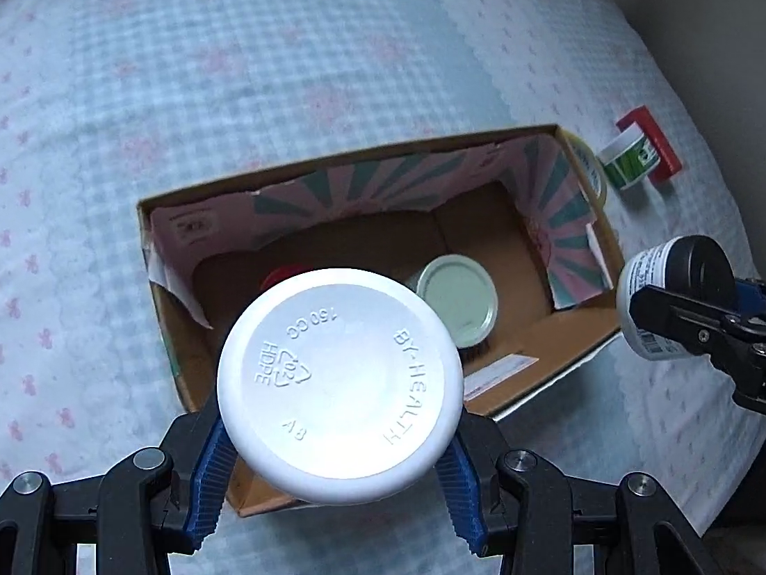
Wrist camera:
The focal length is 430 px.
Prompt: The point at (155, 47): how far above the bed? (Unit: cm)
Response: 0.0 cm.

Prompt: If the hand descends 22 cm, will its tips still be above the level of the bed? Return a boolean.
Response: False.

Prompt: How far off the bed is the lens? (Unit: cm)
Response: 30.9 cm.

